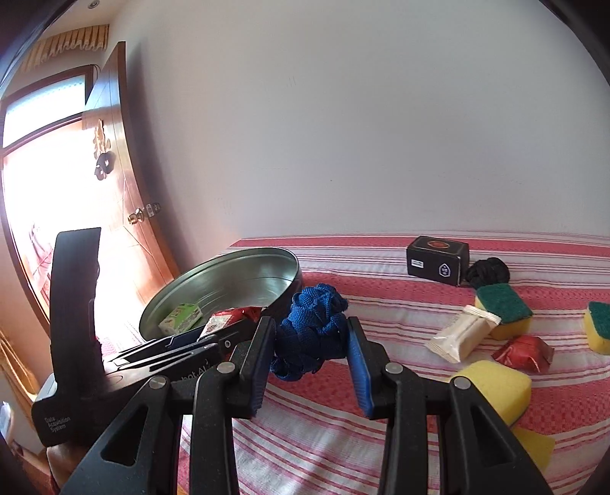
Distance from camera: which is greater, point 358,367 or point 422,302?

point 422,302

Find the depth of point 385,280. Round it.

34 centimetres

Which object lies further away from the lens, point 332,368 or point 434,123?

point 434,123

Let me know the depth of point 360,393. Round it.

7 centimetres

How far does the camera sit from point 348,180? Round it.

50 centimetres

